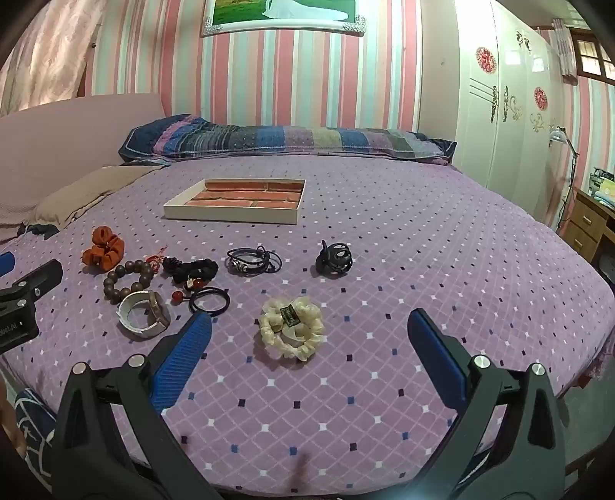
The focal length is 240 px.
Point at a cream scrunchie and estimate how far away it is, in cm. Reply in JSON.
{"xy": [298, 340], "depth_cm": 24.4}
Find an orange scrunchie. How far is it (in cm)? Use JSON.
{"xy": [105, 254], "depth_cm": 31.7}
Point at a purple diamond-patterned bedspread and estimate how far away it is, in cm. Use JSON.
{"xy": [355, 419], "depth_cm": 18.1}
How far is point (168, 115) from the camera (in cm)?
164.0
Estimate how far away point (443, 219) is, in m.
0.58
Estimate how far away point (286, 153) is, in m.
1.26
